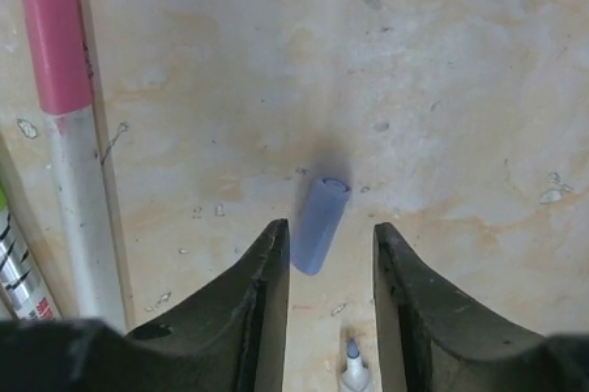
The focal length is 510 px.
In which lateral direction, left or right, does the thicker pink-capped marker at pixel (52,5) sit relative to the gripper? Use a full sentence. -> Measured against the claw, the thicker pink-capped marker at pixel (52,5) lies left.
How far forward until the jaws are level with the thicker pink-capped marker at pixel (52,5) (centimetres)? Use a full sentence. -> The along-axis distance from the fingertips to the thicker pink-capped marker at pixel (52,5) works out to 2.6 centimetres.
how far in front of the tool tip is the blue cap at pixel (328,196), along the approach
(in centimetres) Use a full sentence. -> Counting only the direction the gripper points, the blue cap at pixel (328,196) is ahead of the jaw tips by 1.3 centimetres.
